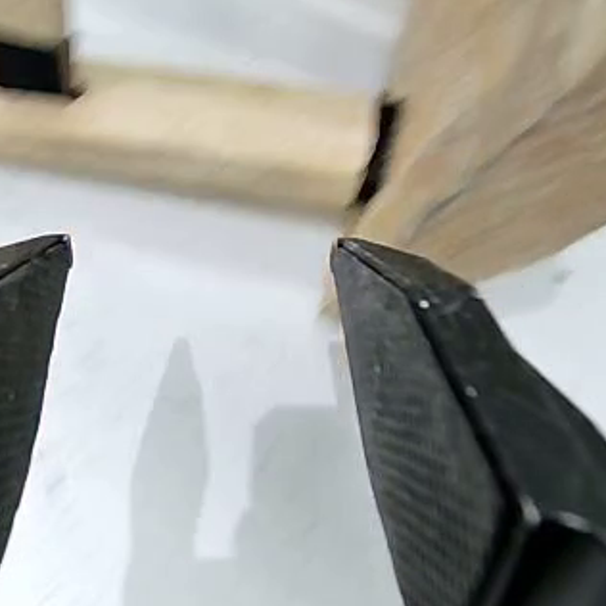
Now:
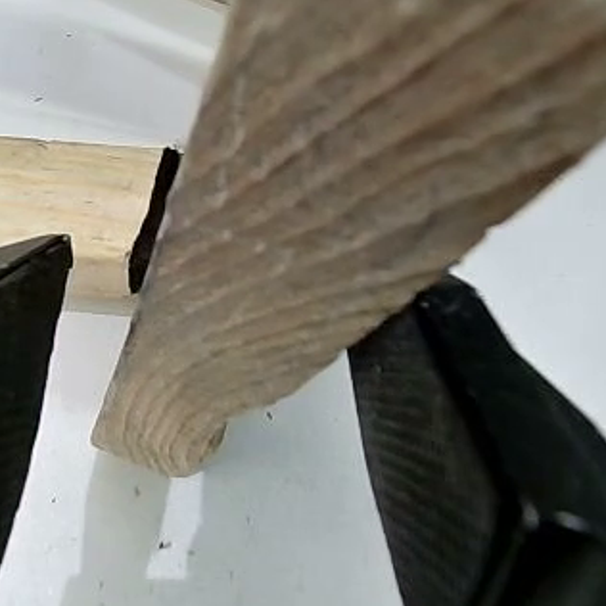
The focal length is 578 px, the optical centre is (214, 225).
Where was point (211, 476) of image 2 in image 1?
hidden
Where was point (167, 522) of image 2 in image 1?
hidden
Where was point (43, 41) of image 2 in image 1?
[263, 1]
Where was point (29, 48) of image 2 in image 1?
[252, 6]
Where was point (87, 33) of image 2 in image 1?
out of view
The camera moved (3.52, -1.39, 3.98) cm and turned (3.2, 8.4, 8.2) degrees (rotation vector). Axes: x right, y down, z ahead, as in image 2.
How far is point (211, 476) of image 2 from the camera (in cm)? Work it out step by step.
Match in image 1: hidden, so can't triangulate
Depth by eye ≈ 13.4 cm
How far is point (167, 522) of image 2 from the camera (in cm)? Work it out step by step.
Match in image 1: hidden, so can't triangulate
Depth by eye ≈ 12.8 cm
